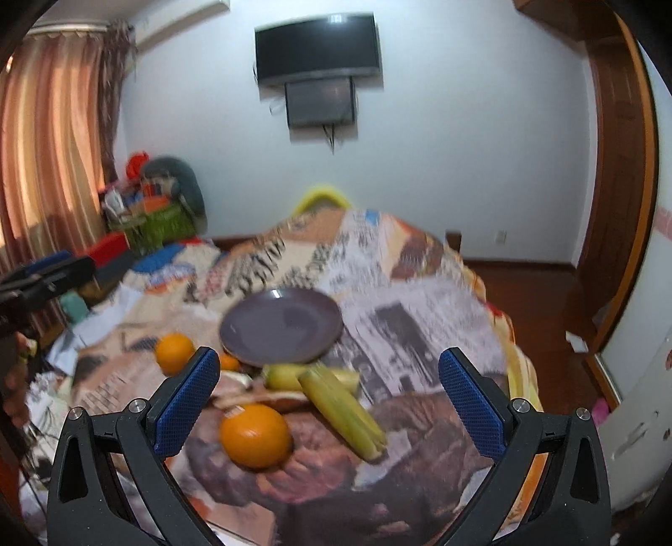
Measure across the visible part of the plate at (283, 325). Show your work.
Physical span ~ 19.3 cm
Edge pixels: (219, 332), (342, 321)
Apparent span = sqrt((342 - 219)**2 + (332 - 321)**2) = 123 px
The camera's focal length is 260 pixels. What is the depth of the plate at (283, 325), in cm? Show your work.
Distance = focal length * physical span / apparent span = 260 * 19.3 / 123 = 40.8 cm
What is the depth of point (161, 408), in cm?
6.5
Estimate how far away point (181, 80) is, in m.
1.241
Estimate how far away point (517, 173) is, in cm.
130.0
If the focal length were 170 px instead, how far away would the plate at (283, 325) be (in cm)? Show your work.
Distance = focal length * physical span / apparent span = 170 * 19.3 / 123 = 26.7 cm
